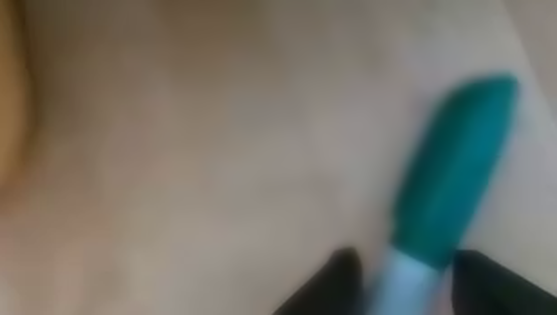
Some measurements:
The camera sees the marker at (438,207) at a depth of 11 centimeters.
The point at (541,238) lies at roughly 11 centimeters from the camera.
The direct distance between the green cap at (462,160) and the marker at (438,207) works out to 1 centimeter.
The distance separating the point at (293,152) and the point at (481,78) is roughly 4 centimeters.
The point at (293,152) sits 12 centimeters from the camera.
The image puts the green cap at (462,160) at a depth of 11 centimeters.
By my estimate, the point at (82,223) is 13 centimeters from the camera.
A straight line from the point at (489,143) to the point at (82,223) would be 9 centimeters long.
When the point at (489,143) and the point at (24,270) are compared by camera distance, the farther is the point at (24,270).
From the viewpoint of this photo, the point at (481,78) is 11 centimeters away.
